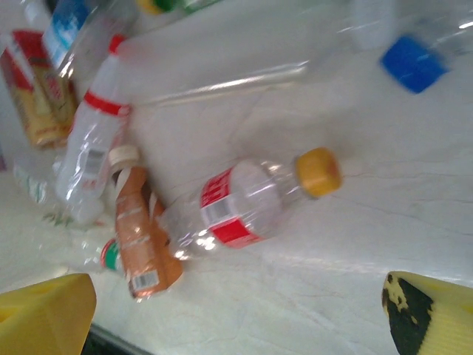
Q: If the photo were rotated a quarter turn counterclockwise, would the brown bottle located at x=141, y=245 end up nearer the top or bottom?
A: Bottom.
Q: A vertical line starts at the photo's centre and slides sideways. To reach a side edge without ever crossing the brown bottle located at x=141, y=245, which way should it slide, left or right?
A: Right.
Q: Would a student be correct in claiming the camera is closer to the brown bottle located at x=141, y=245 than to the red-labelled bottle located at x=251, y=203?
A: No.
